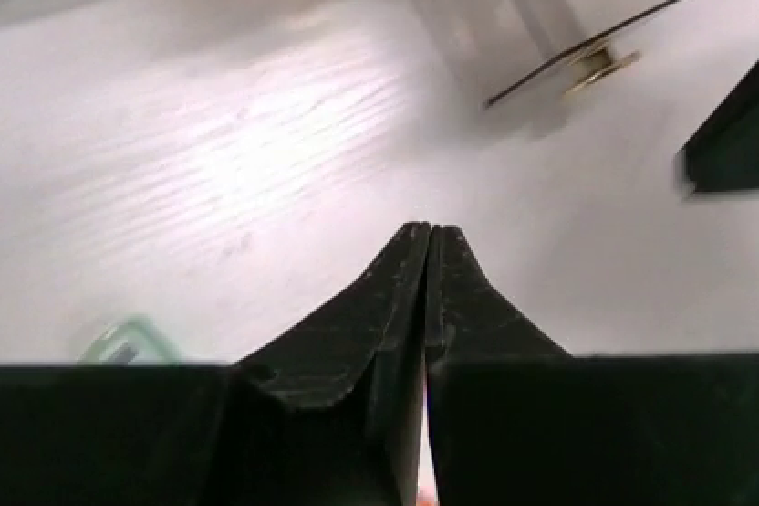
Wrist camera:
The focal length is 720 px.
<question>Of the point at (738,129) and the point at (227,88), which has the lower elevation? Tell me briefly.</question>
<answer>It's the point at (227,88).</answer>
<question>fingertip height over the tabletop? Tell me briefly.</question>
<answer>The drop is 14.2 cm.</answer>
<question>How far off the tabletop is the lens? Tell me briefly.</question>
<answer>It's 28.1 cm up.</answer>
